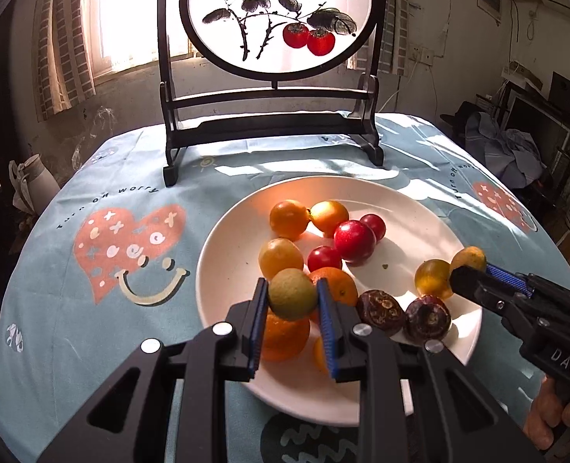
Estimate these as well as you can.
Operator: Estimate how far the surface at [133, 267] lies from the surface at [392, 94] in the physical scene.
(A) 182 cm
(B) 111 cm
Robot: (B) 111 cm
Operator: Calculate the distance from the surface at [338, 298] to the surface at [299, 408].
(A) 2 cm
(B) 4 cm
(C) 8 cm
Robot: (C) 8 cm
Operator: Does the surface at [493, 277] fall at a range of less than 20 cm from the camera?
(A) No
(B) Yes
Robot: (B) Yes
Operator: Relative to the surface at [299, 408], how far back does the surface at [223, 309] sit?
(A) 9 cm
(B) 6 cm
Robot: (B) 6 cm
